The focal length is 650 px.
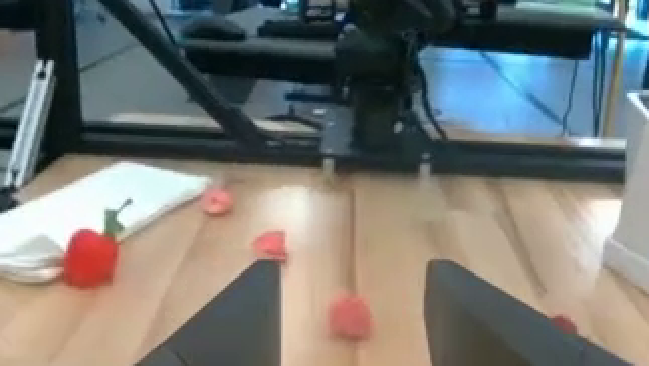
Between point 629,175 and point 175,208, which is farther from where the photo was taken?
point 175,208

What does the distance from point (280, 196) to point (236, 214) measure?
0.210 ft

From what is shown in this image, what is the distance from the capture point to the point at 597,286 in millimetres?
521

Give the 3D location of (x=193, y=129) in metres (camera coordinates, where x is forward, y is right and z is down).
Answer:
(0.780, -0.158, -0.064)

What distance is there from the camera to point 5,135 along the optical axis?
75.6 centimetres

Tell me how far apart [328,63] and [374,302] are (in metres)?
0.69

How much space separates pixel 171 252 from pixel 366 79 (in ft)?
1.00

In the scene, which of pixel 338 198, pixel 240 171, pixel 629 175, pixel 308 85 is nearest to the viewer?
pixel 629 175

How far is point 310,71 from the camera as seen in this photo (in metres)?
1.10

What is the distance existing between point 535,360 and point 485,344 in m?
0.01

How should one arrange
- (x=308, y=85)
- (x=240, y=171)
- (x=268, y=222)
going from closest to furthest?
(x=268, y=222) < (x=240, y=171) < (x=308, y=85)

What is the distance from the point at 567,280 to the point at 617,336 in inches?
3.11

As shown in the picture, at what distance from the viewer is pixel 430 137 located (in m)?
0.77

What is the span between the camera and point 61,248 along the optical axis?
1.641 feet

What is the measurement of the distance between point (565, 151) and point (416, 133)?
0.18m

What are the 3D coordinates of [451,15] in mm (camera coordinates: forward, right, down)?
(510, 98, -131)

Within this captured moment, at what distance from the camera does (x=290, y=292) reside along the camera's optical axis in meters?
0.49

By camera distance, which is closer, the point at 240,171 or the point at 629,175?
the point at 629,175

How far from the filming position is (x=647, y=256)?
20.07 inches

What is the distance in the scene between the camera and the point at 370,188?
0.70 meters

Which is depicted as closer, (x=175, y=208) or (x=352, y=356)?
(x=352, y=356)

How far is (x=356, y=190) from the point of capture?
2.271 ft

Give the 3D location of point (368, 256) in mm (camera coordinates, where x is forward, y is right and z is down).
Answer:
(549, 36, 61)
